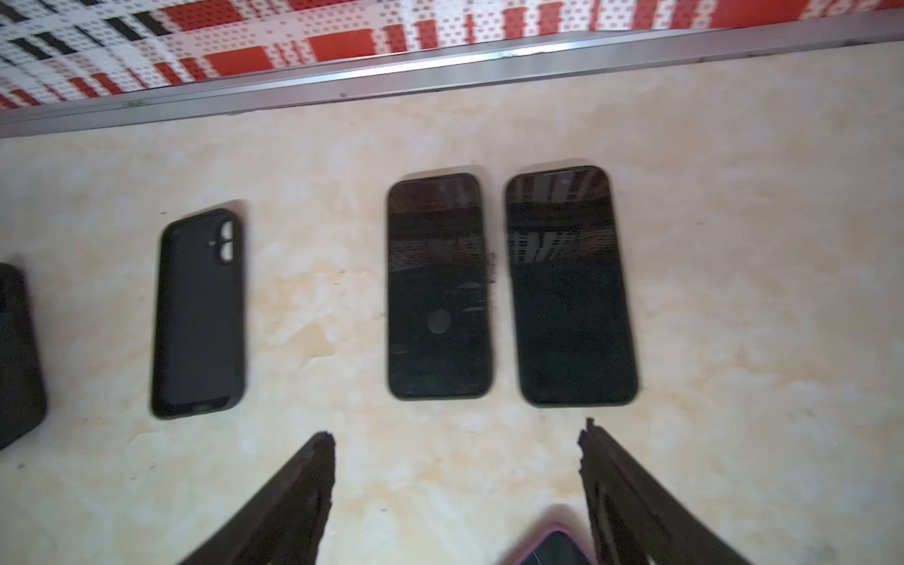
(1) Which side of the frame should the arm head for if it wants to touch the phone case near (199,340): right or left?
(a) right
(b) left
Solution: (b)
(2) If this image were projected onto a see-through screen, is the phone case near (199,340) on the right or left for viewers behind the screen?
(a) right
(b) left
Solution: (a)
